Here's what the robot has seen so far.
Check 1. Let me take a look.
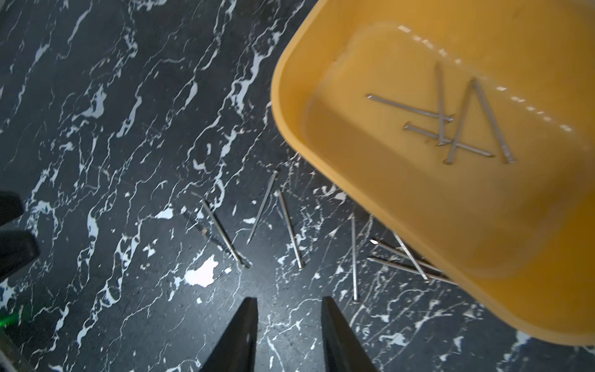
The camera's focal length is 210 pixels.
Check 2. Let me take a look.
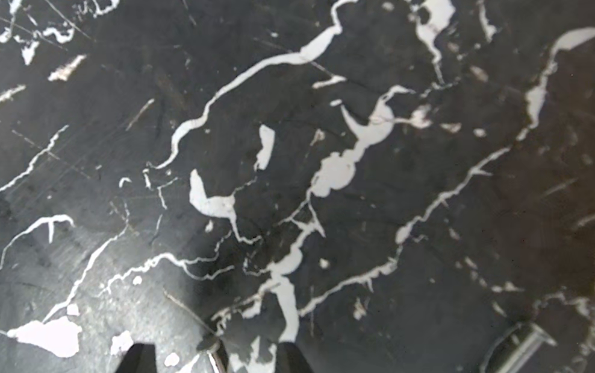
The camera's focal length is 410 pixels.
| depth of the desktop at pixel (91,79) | 10.8 cm. |
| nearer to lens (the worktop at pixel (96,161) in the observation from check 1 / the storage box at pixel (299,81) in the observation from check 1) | The storage box. |
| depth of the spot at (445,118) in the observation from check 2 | 11.8 cm. |
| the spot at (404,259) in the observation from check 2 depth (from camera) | 12.2 cm. |
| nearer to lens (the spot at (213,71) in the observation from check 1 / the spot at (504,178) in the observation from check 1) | The spot at (504,178) in the observation from check 1. |
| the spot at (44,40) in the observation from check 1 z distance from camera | 28.5 cm. |
